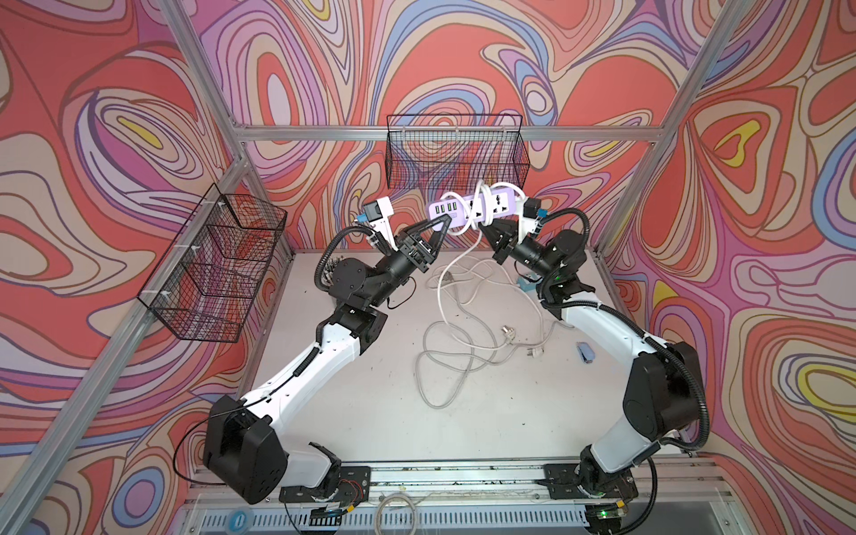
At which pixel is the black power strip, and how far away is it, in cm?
(467, 329), 101.2 cm
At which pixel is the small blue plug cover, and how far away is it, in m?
(585, 352), 0.934 m
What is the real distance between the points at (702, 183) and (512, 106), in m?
0.509
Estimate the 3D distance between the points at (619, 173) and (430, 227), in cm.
80.0
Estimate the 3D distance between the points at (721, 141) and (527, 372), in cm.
72.4
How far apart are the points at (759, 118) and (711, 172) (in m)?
0.129
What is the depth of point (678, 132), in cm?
88.8
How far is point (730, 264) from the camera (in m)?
0.720
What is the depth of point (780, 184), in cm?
62.2
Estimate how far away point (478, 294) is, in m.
1.068
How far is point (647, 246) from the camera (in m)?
1.004
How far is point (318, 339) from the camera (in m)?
0.508
